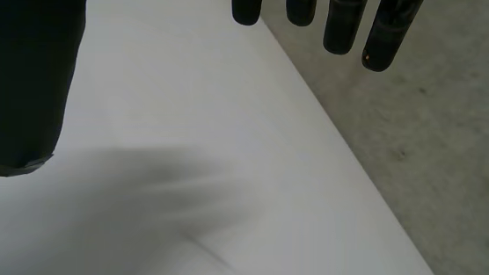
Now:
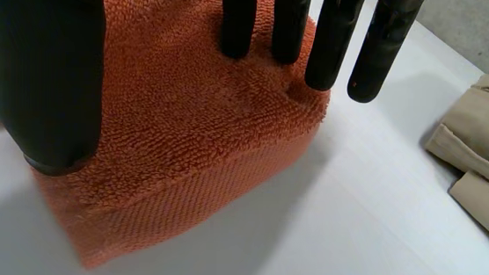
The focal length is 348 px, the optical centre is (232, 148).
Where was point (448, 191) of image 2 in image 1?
out of view
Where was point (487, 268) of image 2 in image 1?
out of view
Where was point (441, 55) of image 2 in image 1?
[400, 256]
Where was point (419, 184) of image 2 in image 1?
out of view
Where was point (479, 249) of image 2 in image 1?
out of view
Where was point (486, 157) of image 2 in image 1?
out of view
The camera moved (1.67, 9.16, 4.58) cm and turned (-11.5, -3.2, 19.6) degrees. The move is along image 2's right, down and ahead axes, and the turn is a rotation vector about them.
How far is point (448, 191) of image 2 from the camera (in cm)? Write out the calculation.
Same point in image 1: out of view, so can't triangulate
Estimated depth ≈ 21.5 cm
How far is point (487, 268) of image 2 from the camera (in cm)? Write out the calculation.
Same point in image 1: out of view, so can't triangulate
Estimated depth ≈ 18.0 cm
